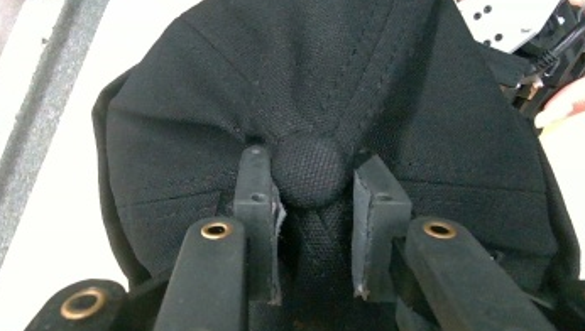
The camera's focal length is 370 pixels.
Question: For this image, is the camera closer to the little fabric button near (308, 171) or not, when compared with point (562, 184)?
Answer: yes

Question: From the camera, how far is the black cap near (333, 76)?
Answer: 11.0 centimeters

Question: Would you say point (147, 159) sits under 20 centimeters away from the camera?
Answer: yes

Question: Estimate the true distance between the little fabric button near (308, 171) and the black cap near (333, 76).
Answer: 3.4 centimeters

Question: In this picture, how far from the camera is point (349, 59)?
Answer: 11.3 centimeters

